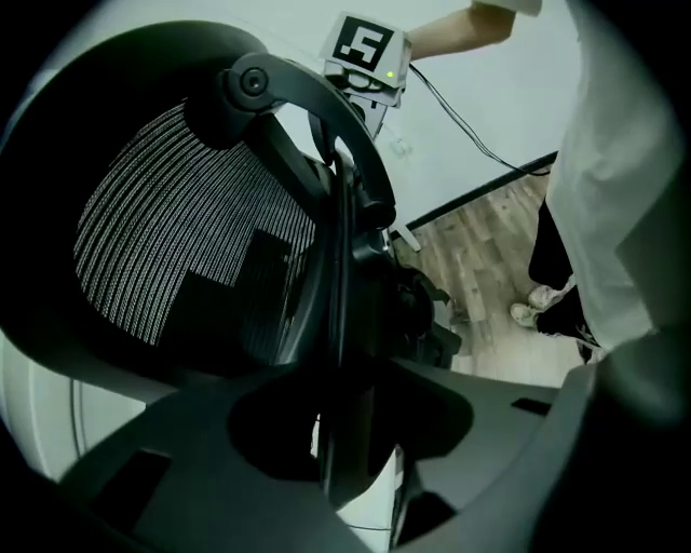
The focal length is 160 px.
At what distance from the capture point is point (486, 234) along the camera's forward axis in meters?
0.864

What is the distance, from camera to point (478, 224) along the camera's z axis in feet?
3.015

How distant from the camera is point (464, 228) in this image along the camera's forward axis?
39.04 inches

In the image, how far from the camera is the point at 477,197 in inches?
37.92

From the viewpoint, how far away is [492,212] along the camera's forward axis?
857 millimetres

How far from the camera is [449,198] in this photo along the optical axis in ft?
3.479

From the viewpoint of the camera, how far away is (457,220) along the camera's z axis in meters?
1.052
